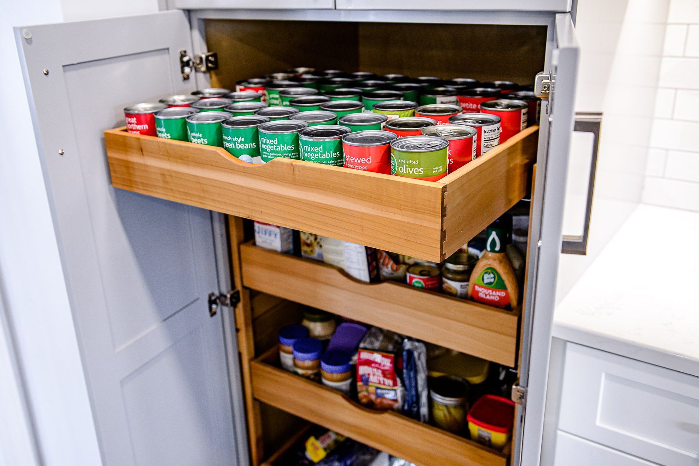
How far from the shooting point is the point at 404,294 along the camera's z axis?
121 centimetres

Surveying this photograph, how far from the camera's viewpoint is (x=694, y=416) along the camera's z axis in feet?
3.02

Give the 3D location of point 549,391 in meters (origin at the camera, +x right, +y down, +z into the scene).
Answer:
(0.36, 0.29, 1.06)

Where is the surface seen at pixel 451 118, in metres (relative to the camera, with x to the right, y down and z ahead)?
(0.18, -0.20, 1.04)

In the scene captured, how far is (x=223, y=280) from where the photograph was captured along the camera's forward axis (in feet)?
4.82

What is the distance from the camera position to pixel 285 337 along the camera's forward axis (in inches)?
61.0

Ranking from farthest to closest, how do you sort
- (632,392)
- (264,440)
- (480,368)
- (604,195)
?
(264,440), (480,368), (604,195), (632,392)

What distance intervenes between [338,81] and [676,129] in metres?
0.86

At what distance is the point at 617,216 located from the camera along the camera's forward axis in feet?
4.37

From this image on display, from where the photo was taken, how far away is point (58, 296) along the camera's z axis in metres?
1.14

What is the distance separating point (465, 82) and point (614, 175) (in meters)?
0.38

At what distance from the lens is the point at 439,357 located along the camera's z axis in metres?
1.45

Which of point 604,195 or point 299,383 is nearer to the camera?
point 604,195

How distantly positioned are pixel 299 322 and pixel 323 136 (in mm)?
939

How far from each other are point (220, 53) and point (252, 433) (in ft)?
3.35

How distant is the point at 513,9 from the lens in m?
0.92

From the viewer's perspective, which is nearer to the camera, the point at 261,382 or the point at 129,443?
the point at 129,443

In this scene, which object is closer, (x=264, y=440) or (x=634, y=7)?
(x=634, y=7)

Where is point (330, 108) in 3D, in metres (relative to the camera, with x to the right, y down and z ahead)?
(-0.04, -0.24, 1.13)

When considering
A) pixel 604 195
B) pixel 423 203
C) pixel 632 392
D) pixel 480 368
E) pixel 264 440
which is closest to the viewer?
pixel 423 203

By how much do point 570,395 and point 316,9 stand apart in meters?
0.85

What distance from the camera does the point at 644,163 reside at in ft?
4.96

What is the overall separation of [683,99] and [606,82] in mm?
604
